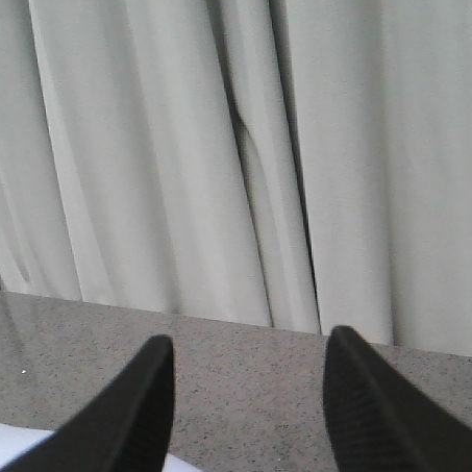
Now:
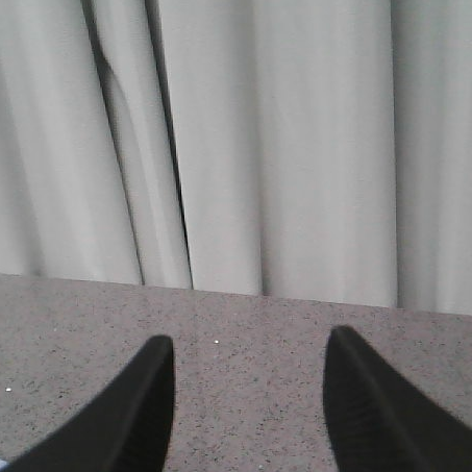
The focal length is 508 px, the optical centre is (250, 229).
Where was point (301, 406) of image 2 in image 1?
out of view
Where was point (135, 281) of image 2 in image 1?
[266, 324]
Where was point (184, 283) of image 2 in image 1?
[313, 329]
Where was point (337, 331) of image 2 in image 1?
on the gripper
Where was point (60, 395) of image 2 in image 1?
[205, 436]
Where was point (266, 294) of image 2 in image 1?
[397, 344]
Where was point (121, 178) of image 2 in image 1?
[254, 226]
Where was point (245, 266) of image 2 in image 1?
[375, 314]
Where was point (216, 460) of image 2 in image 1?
out of view
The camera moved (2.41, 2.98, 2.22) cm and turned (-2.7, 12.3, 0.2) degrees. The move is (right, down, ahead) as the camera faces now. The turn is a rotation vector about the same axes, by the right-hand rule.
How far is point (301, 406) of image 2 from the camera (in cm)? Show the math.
In image 1: out of view, so can't triangulate
Estimated depth ~ 46.7 cm
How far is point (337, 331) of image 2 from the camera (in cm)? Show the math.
In image 1: it moves with the camera, so can't triangulate
Estimated depth ~ 11.1 cm
